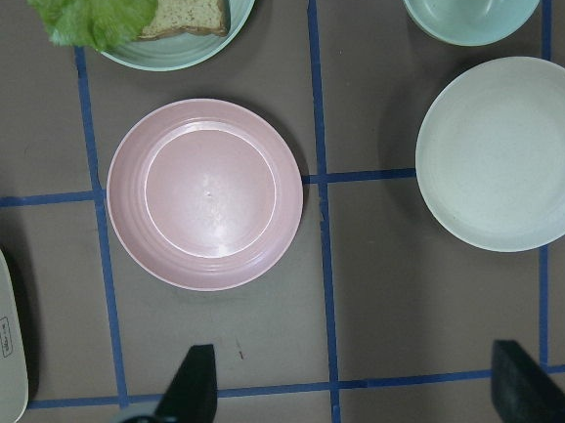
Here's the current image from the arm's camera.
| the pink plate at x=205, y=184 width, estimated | 20.3 centimetres |
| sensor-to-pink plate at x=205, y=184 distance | 49.2 centimetres |
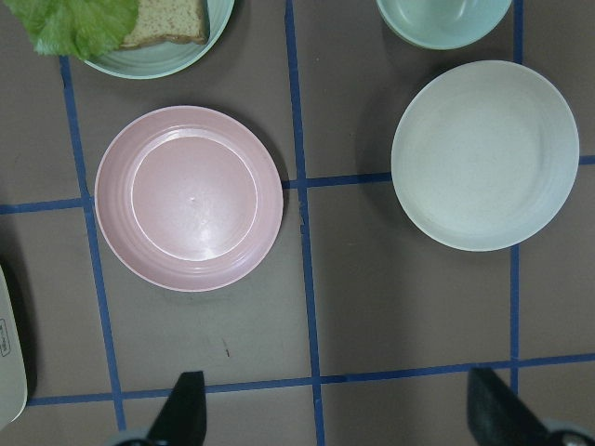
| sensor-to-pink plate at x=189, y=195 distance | 48.8 centimetres |
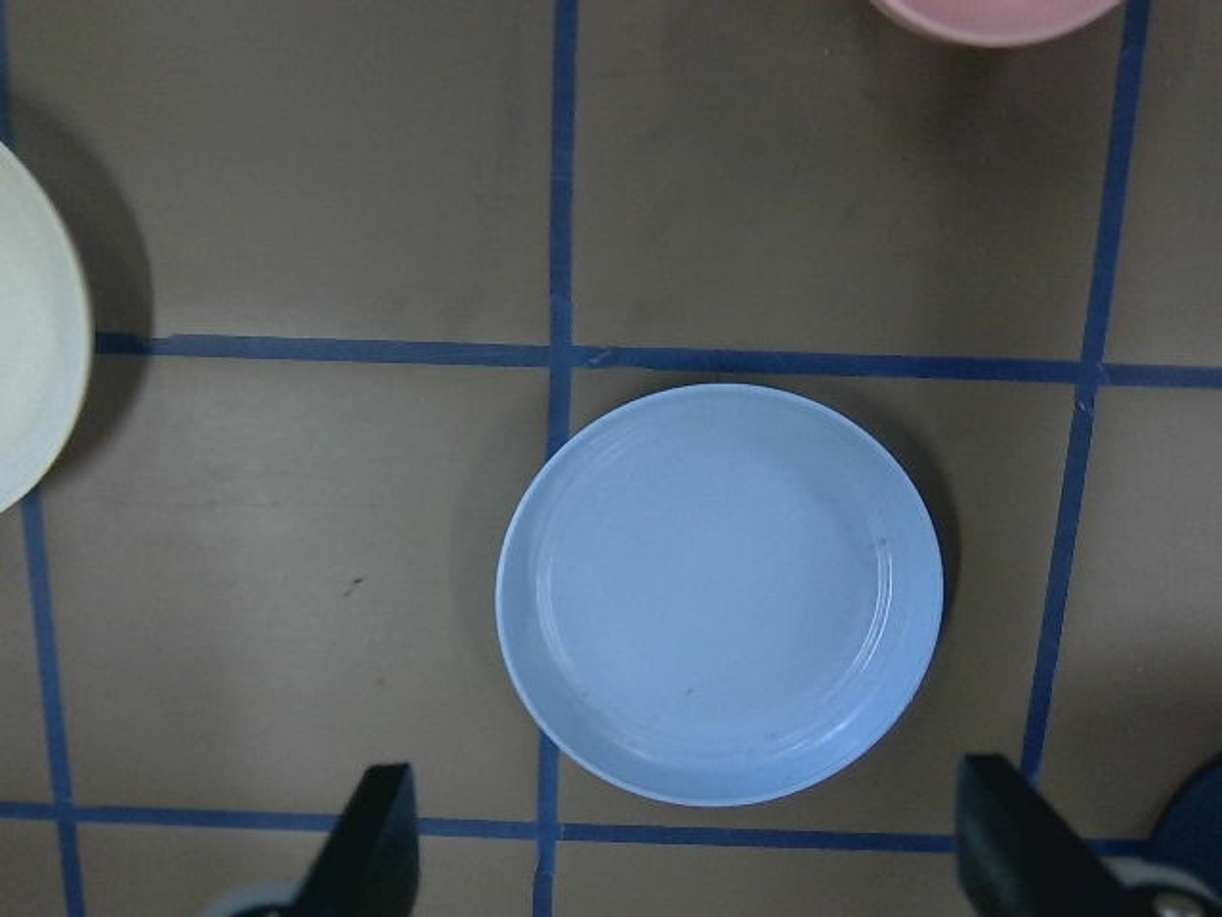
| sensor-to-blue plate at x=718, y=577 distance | 42.1 centimetres |
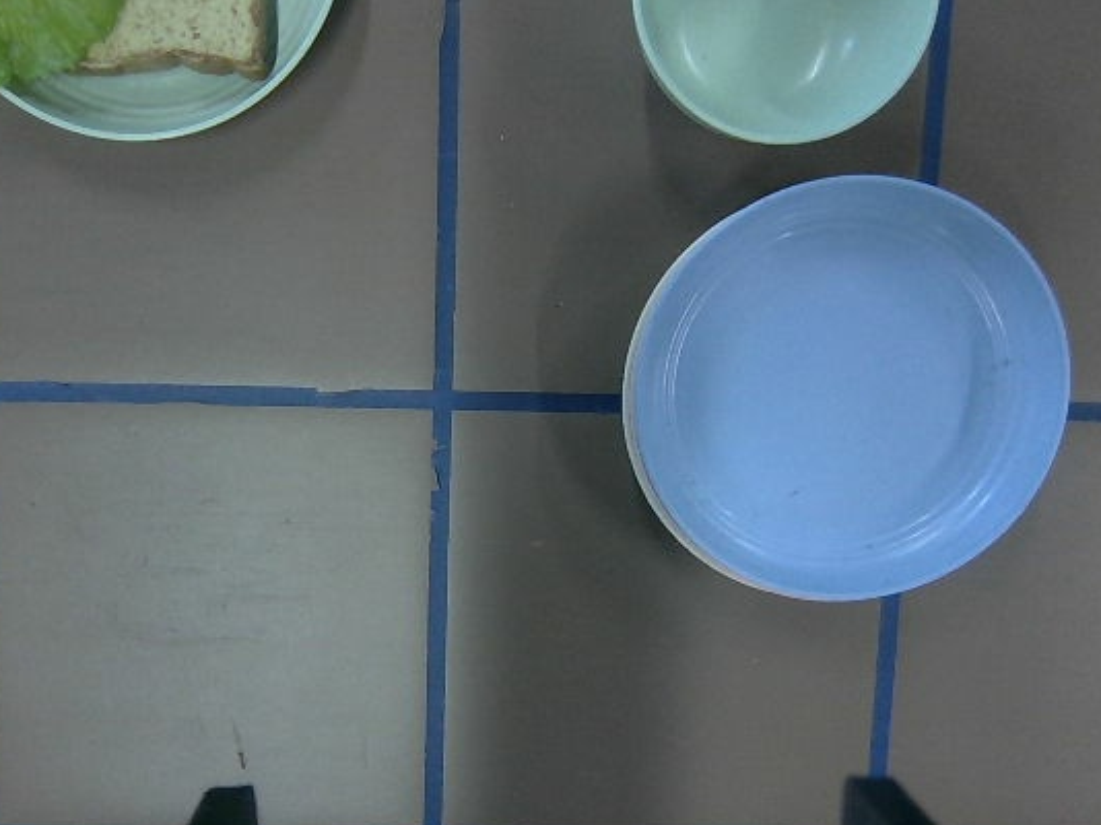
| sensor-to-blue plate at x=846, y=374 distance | 48.9 centimetres |
